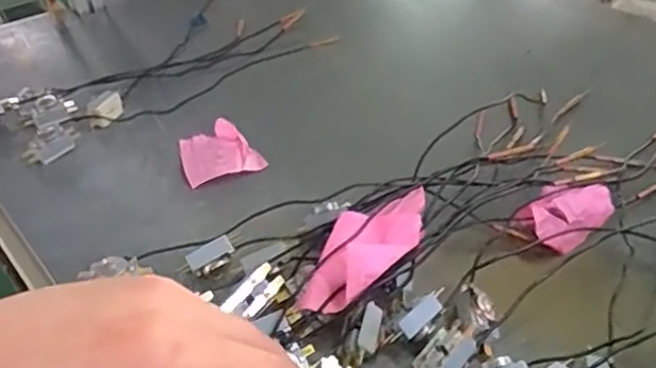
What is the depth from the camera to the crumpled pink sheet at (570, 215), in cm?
56.0
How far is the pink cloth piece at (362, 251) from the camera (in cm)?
51.2
